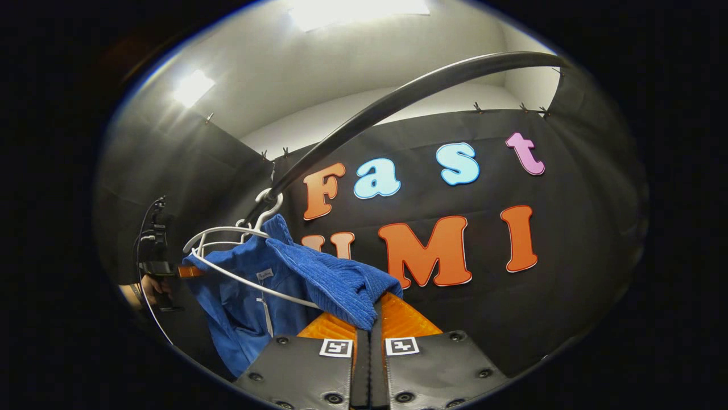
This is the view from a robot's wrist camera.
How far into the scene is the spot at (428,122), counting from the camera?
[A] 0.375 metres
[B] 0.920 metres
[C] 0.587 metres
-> B
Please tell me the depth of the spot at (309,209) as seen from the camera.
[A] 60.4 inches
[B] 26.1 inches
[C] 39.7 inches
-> C
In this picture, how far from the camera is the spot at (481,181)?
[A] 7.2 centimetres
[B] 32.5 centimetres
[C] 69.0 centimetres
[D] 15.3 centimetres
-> C
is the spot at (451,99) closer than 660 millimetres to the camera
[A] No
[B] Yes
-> A
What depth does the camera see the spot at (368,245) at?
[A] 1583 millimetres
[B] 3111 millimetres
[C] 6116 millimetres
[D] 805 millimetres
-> D
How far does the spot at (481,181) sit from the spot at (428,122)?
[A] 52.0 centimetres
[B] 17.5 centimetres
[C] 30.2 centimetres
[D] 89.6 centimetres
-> A
